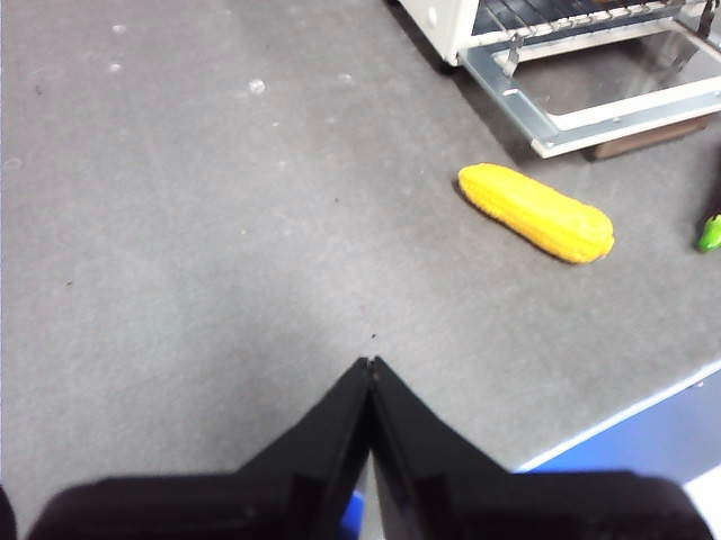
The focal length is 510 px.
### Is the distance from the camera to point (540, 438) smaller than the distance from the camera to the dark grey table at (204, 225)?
Yes.

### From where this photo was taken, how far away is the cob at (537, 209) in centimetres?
40.6 cm.

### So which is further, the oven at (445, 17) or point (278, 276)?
The oven at (445, 17).

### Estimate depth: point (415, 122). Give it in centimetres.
51.1 cm.

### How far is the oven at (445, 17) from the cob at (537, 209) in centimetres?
22.8 cm.

